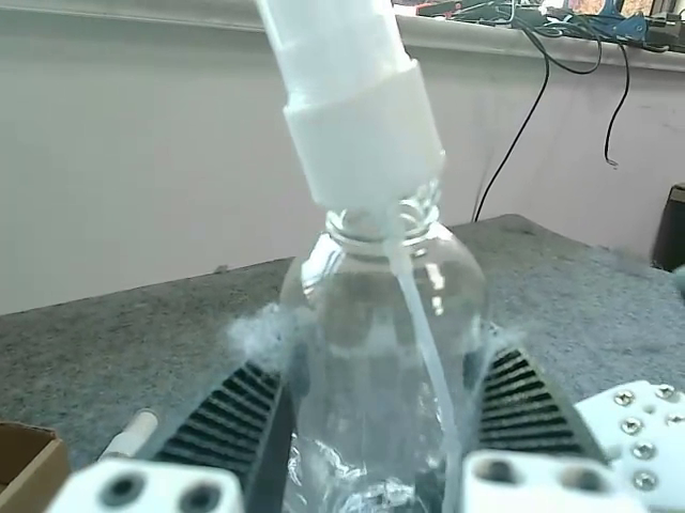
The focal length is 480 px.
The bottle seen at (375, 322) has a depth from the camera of 0.101 m.
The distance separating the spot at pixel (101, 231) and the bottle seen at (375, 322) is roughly 0.408 m.
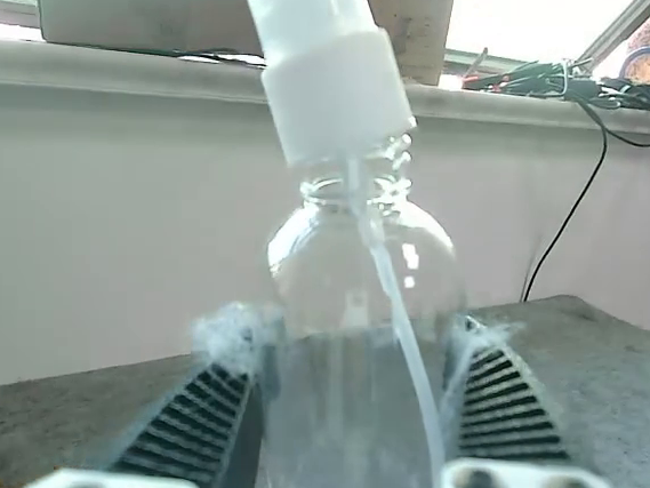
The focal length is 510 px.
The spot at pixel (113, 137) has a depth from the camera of 0.409 m.
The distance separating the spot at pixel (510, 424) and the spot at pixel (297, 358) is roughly 0.044 m.
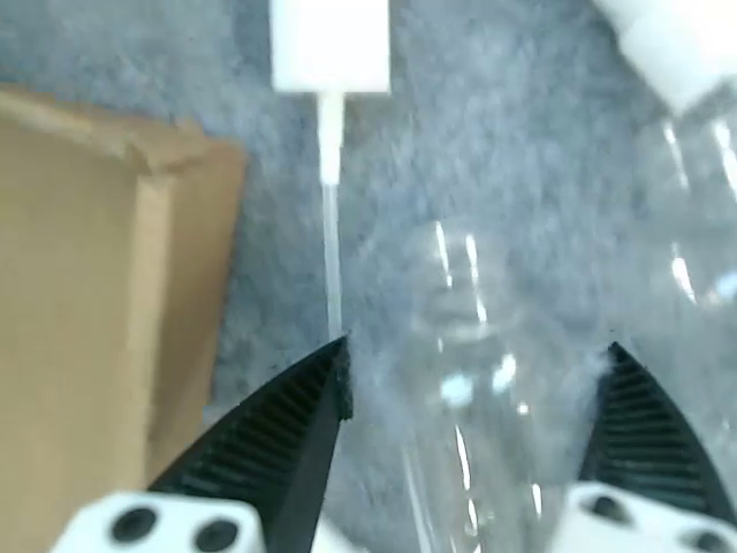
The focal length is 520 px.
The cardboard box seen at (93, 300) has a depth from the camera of 0.134 m.
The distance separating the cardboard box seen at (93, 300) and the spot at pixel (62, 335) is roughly 0.015 m.
